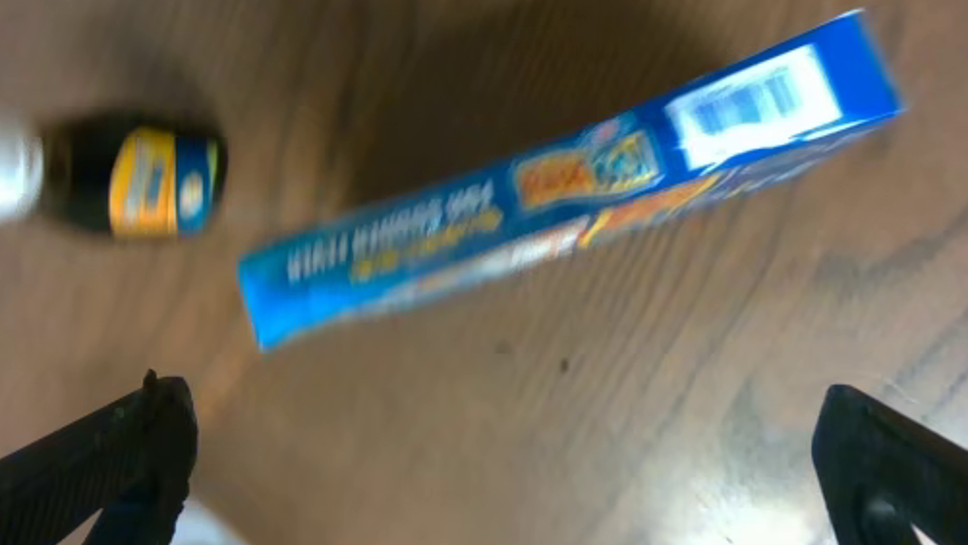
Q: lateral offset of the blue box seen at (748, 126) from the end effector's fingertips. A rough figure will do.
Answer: right 6 centimetres
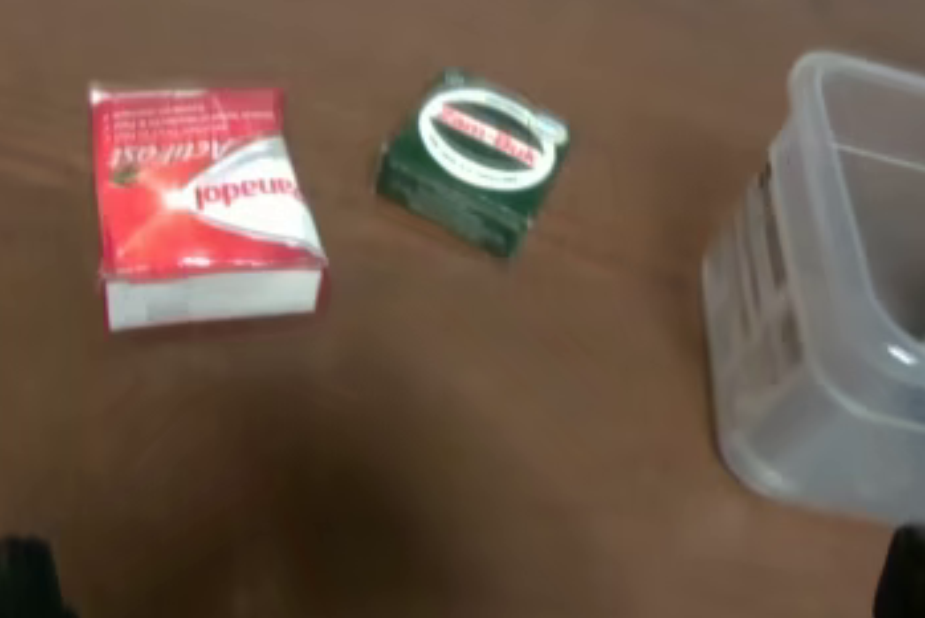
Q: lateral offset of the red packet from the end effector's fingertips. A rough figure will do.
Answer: left 7 centimetres
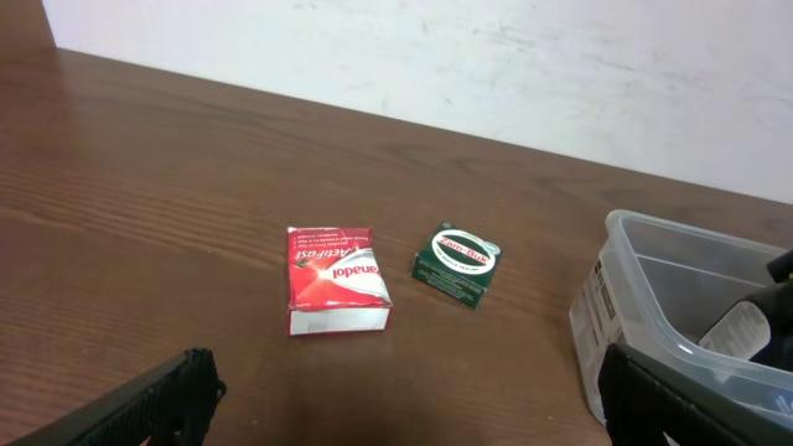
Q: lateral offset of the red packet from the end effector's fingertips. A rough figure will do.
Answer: left 4 centimetres
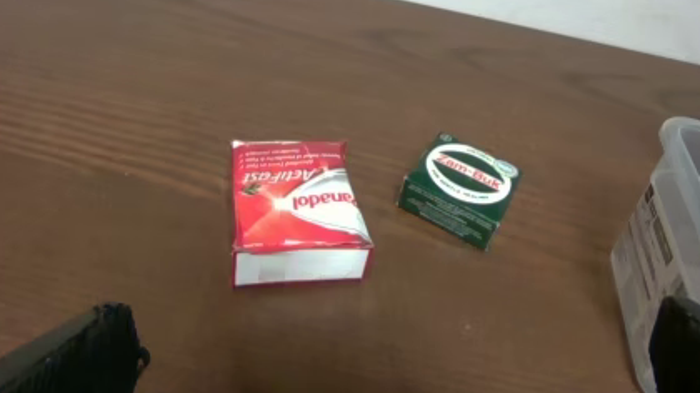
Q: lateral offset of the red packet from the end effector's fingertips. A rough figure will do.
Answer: left 4 centimetres
